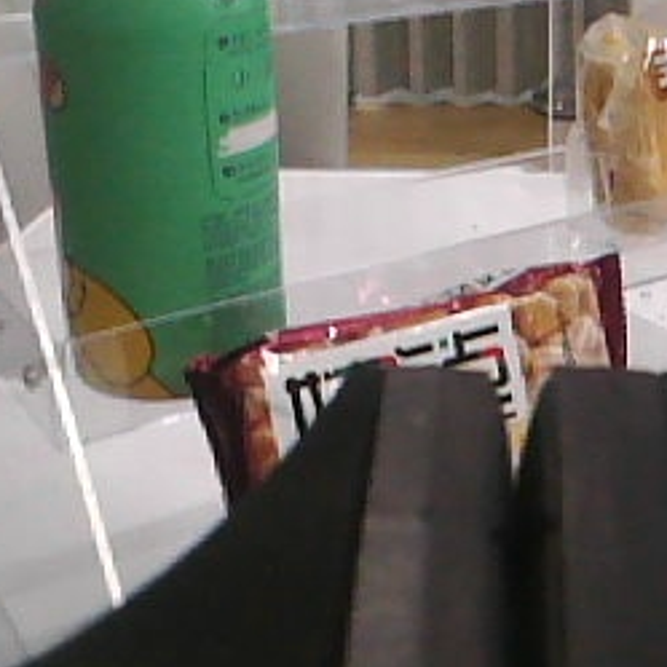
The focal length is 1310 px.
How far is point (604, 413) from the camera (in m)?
0.104
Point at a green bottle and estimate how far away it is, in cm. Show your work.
Position in the image: (154, 6)
Opposite edges: (35, 31), (267, 9)
Apparent size = sqrt((267 - 35)**2 + (31 - 9)**2) = 233 px
Physical size ~ 6.3 cm
Distance from the camera = focal length * physical size / apparent size = 1310 * 6.3 / 233 = 35.4 cm
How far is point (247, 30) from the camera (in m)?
0.372
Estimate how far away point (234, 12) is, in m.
0.368
